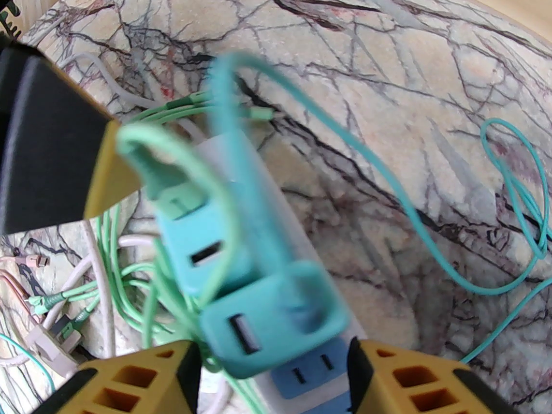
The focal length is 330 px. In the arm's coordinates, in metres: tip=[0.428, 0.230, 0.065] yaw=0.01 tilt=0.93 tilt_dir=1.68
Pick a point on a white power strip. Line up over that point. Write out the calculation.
White power strip: pixel (324, 400)
Going straight down, the gripper lands at: (284, 332)
Gap right in the image ~ 0.012 m
Gap up in the image ~ -0.030 m
Image right, in the arm's axes = (cos(yaw), sin(yaw)) = (cos(0.01), sin(0.01)) = (1.000, 0.010)
Image up, in the arm's axes = (-sin(yaw), cos(yaw)) = (-0.010, 1.000)
Move = gap right * image right + gap up * image up = 0.012 * (1.000, 0.010) + (-0.030) * (-0.010, 1.000) = (0.012, -0.030) m
Goal = tip + move = (0.428, 0.230) + (0.012, -0.030) = (0.440, 0.200) m
Distance to move = sqrt(0.012**2 + (-0.030)**2) = 0.032 m
Lined up before moving (within 0.02 m)? 0.032 >= 0.02, so no
